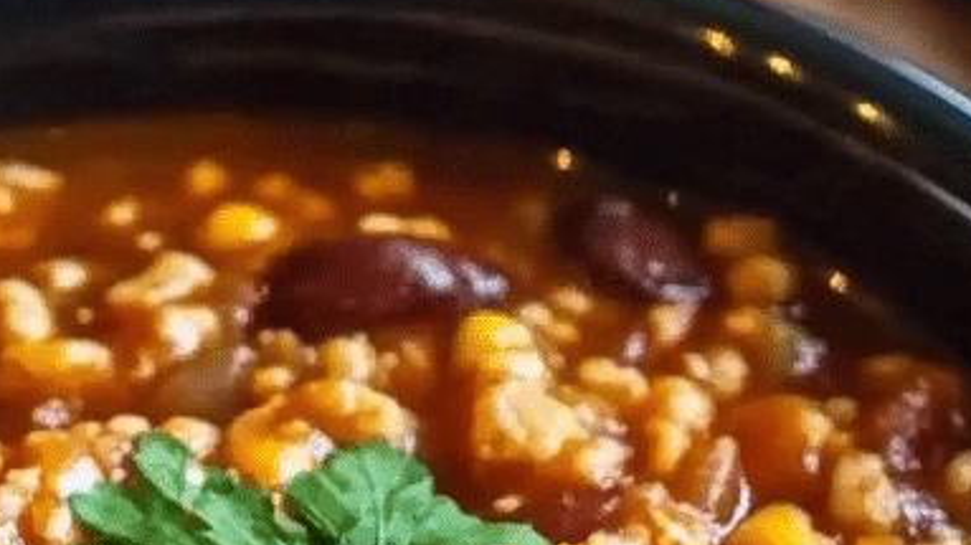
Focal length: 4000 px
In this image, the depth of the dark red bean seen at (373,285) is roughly 31.5 cm.
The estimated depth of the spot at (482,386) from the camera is 30.6 cm.
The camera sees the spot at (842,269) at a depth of 32.3 cm.
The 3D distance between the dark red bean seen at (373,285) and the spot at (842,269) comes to 3.9 cm.
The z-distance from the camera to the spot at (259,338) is 31.8 cm.
